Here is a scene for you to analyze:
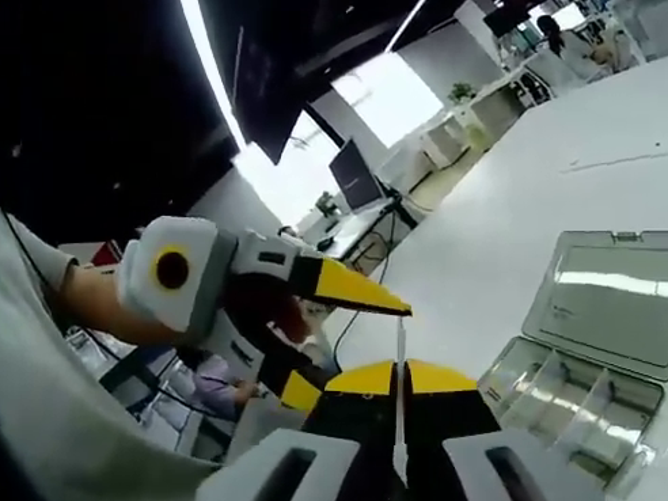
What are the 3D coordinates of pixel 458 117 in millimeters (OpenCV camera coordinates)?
(1738, -1937, 3535)

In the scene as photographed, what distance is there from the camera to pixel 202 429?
1406mm

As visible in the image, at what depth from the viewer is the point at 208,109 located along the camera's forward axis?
114.36 inches

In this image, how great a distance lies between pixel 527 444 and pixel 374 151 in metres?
4.692

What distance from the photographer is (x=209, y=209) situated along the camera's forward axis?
413.7 centimetres

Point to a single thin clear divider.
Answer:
(399, 344)

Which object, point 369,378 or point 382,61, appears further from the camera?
point 382,61

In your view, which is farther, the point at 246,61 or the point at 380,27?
the point at 380,27

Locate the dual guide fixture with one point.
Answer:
(585, 398)

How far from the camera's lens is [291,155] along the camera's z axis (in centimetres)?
415.4

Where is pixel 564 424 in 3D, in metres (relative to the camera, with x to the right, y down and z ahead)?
(0.179, 0.153, 0.147)

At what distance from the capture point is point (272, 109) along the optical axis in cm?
91.5

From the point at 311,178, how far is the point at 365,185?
132.61 inches

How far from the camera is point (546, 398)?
0.582 feet

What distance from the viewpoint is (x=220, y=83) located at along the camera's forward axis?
6.920 ft

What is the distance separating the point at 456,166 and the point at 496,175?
12.595 feet

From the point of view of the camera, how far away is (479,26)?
374.2 centimetres

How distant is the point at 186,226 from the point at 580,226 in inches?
18.02

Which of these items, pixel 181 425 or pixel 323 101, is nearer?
pixel 181 425
